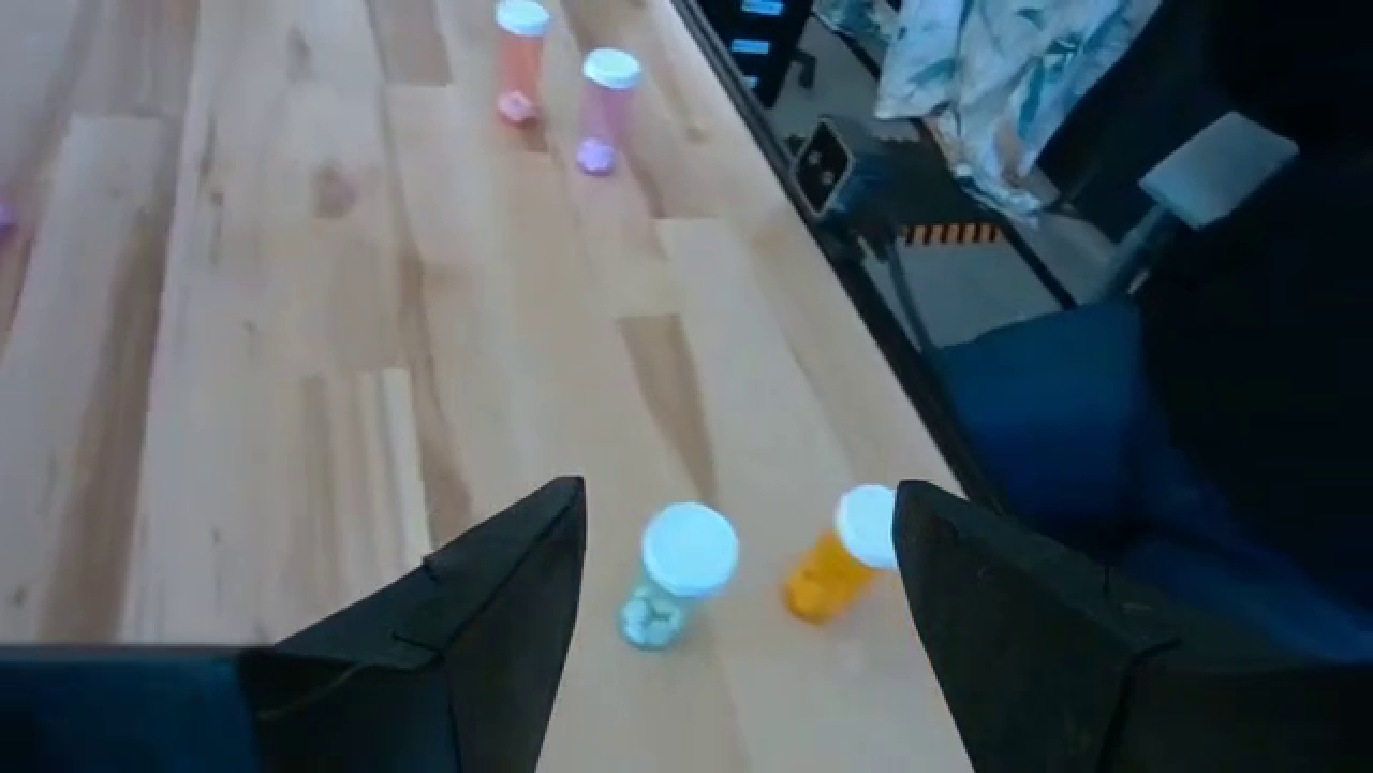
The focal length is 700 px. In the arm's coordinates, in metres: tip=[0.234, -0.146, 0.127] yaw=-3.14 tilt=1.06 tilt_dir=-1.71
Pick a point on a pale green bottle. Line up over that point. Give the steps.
Pale green bottle: pixel (670, 570)
Going straight down, the gripper lands at: (599, 755)
Offset right in the picture ≈ 0.006 m
Offset up in the picture ≈ 0.032 m
Picture right, in the arm's axes = (cos(yaw), sin(yaw)) = (cos(-3.14), sin(-3.14)) = (-1.000, -0.002)
Picture up, in the arm's axes = (-sin(yaw), cos(yaw)) = (0.002, -1.000)
Move = offset right * picture right + offset up * picture up = 0.006 * (-1.000, -0.002) + 0.032 * (0.002, -1.000) = (-0.006, -0.032) m
Target = tip + move = (0.234, -0.146) + (-0.006, -0.032) = (0.228, -0.178) m
Length of the move = sqrt((-0.006)^2 + (-0.032)^2) = 0.033 m
Lined up already (within 0.02 m)? 0.033 >= 0.02, so no
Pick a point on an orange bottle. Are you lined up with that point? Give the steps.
Orange bottle: pixel (835, 552)
Going straight down, the gripper lands at: (599, 755)
Offset right in the picture ≈ 0.066 m
Offset up in the picture ≈ 0.053 m
Picture right, in the arm's axes = (cos(yaw), sin(yaw)) = (cos(-3.14), sin(-3.14)) = (-1.000, -0.002)
Picture up, in the arm's axes = (-sin(yaw), cos(yaw)) = (0.002, -1.000)
Move = offset right * picture right + offset up * picture up = 0.066 * (-1.000, -0.002) + 0.053 * (0.002, -1.000) = (-0.066, -0.053) m
Target = tip + move = (0.234, -0.146) + (-0.066, -0.053) = (0.168, -0.199) m
Length of the move = sqrt((-0.066)^2 + (-0.053)^2) = 0.085 m
Lined up (within 0.02 m)? 0.085 >= 0.02, so no
